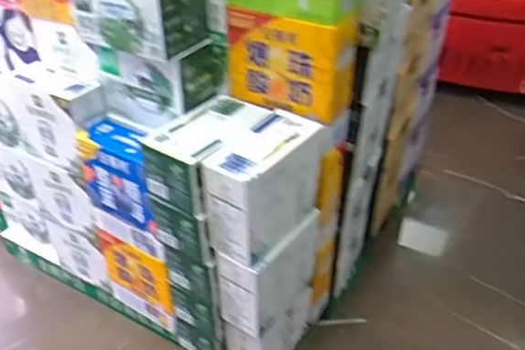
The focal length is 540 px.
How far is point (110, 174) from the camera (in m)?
1.377
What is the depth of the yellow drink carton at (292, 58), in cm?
117.7
